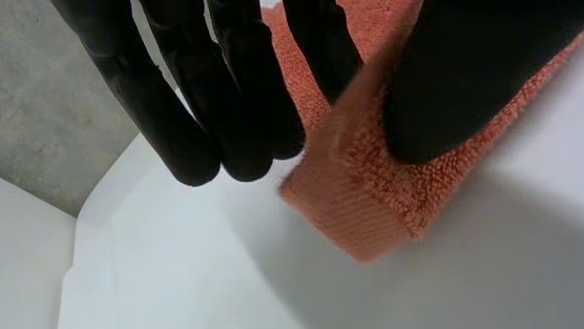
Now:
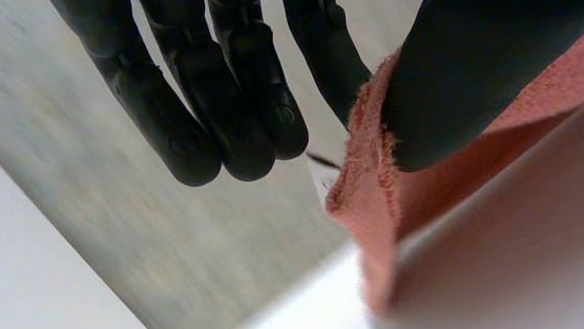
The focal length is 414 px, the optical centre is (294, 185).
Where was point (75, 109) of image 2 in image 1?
out of view
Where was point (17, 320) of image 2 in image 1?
out of view
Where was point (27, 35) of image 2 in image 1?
out of view
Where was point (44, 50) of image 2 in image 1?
out of view
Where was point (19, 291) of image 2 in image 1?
out of view
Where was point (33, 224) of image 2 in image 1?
out of view
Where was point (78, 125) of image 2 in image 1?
out of view
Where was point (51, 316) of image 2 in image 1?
out of view
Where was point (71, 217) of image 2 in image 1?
out of view
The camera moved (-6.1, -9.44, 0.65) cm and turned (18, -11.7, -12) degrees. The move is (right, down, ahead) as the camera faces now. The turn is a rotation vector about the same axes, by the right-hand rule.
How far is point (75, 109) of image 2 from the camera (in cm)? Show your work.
In image 1: out of view, so can't triangulate
Depth ≈ 50.8 cm
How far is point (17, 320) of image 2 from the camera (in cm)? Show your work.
In image 1: out of view, so can't triangulate
Depth ≈ 36.2 cm
